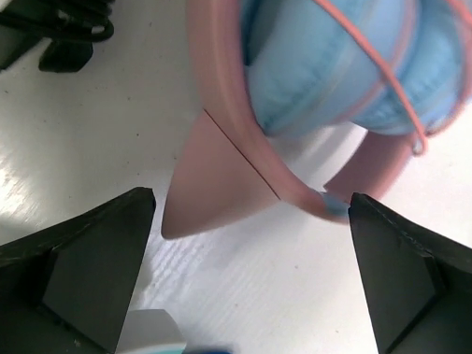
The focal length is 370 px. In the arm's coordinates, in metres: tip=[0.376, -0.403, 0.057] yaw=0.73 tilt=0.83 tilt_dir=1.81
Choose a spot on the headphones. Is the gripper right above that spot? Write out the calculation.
Headphones: pixel (370, 28)
Going straight down, the gripper lands at: (248, 198)
Gap right in the image ≈ 0.020 m
Gap up in the image ≈ 0.061 m
Image right, in the arm's axes = (cos(yaw), sin(yaw)) = (cos(0.73), sin(0.73)) = (0.745, 0.667)
Image up, in the arm's axes = (-sin(yaw), cos(yaw)) = (-0.667, 0.745)
Move = gap right × image right + gap up × image up = 0.020 × (0.745, 0.667) + 0.061 × (-0.667, 0.745) = (-0.026, 0.059) m
New position = tip + move = (0.376, -0.403) + (-0.026, 0.059) = (0.350, -0.344) m
Length of the move = √((-0.026)² + 0.059²) = 0.064 m
Lined up (within 0.02 m)? 0.064 ≥ 0.02, so no
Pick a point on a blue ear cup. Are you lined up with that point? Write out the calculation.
Blue ear cup: pixel (307, 70)
Going straight down, the gripper lands at: (248, 198)
Gap right in the image ≈ 0.004 m
Gap up in the image ≈ 0.049 m
Image right, in the arm's axes = (cos(yaw), sin(yaw)) = (cos(0.73), sin(0.73)) = (0.745, 0.667)
Image up, in the arm's axes = (-sin(yaw), cos(yaw)) = (-0.667, 0.745)
Move = gap right × image right + gap up × image up = 0.004 × (0.745, 0.667) + 0.049 × (-0.667, 0.745) = (-0.030, 0.039) m
New position = tip + move = (0.376, -0.403) + (-0.030, 0.039) = (0.346, -0.364) m
Length of the move = √((-0.030)² + 0.039²) = 0.049 m
Lined up (within 0.02 m)? 0.049 ≥ 0.02, so no
